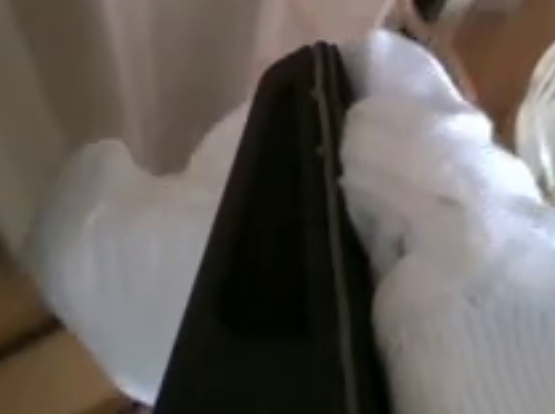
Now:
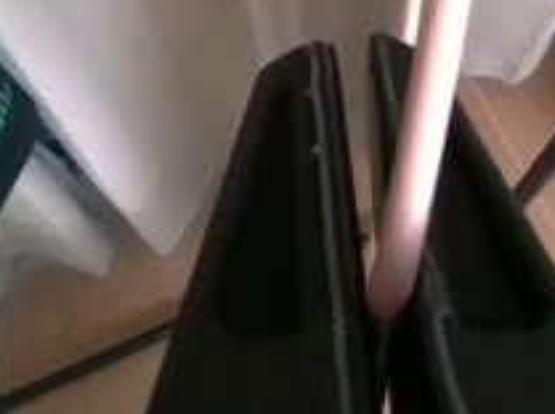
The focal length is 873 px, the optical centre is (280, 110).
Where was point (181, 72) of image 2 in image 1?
[47, 93]
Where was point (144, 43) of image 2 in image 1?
[16, 64]
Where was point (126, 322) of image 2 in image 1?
out of view
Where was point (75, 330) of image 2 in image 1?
out of view
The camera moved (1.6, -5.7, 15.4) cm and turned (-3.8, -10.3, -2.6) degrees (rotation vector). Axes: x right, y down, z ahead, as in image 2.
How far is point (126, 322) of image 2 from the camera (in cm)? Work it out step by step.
Same point in image 1: out of view, so can't triangulate
Estimated depth ≈ 119.0 cm
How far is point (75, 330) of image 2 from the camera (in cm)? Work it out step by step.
Same point in image 1: out of view, so can't triangulate
Estimated depth ≈ 118.8 cm
